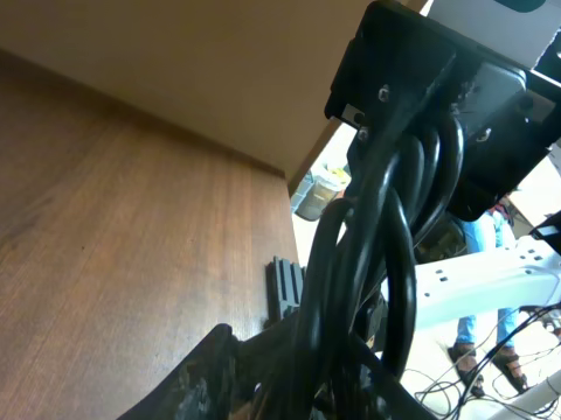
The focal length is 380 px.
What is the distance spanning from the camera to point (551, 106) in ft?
0.52

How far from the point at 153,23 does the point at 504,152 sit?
745mm

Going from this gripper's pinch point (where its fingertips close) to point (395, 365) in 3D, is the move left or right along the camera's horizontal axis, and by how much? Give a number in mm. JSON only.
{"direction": "right", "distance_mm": 26}

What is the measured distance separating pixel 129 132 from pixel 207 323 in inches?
17.13

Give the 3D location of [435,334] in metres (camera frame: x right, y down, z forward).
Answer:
(0.916, 0.736, 2.209)

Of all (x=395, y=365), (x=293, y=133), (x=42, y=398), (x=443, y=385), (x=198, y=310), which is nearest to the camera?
(x=395, y=365)

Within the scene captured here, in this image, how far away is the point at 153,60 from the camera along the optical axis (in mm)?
776

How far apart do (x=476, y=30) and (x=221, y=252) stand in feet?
1.59

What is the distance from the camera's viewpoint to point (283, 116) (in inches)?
33.58

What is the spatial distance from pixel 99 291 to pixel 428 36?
0.42 m

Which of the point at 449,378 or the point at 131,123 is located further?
the point at 449,378

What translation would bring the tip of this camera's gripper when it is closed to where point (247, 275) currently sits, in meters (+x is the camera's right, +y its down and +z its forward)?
(-0.051, 0.065, 0.476)

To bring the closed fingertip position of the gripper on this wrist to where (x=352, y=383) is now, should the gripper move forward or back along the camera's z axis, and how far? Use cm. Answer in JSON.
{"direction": "back", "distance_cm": 2.0}

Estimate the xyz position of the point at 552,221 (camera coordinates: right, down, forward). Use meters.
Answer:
(0.303, 0.012, 0.411)

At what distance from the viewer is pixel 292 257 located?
66.6 centimetres

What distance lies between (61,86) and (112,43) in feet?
0.43

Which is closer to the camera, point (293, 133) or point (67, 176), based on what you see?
point (67, 176)

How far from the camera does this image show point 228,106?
2.745ft

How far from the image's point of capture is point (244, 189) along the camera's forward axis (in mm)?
769

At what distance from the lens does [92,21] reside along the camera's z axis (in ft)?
2.41

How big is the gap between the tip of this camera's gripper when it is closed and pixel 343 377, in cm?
1.7

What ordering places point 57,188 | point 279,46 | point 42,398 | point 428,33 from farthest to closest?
point 279,46, point 57,188, point 42,398, point 428,33

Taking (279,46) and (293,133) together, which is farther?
(293,133)

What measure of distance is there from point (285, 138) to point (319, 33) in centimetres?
23.5

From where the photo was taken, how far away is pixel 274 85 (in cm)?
81.5

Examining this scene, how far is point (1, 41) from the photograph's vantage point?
2.443ft

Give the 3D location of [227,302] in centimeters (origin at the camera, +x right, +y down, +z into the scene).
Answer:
(-7.1, 12.5, 51.2)
